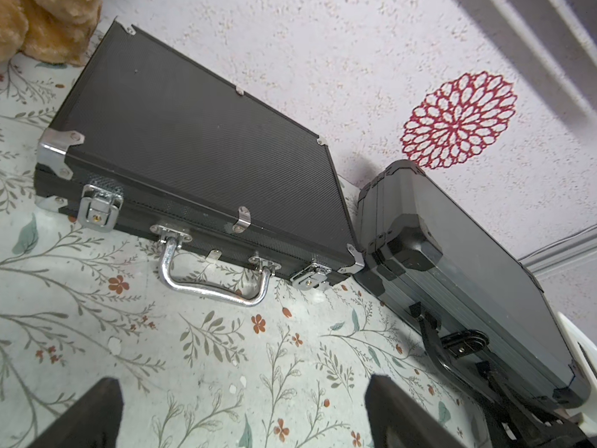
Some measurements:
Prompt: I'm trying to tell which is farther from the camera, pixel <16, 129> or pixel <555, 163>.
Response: pixel <555, 163>

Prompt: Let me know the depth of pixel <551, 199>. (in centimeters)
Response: 67.2

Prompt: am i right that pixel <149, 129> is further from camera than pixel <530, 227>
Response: No

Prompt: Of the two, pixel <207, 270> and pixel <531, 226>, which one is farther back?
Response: pixel <531, 226>

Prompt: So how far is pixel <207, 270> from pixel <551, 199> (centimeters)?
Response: 72.2

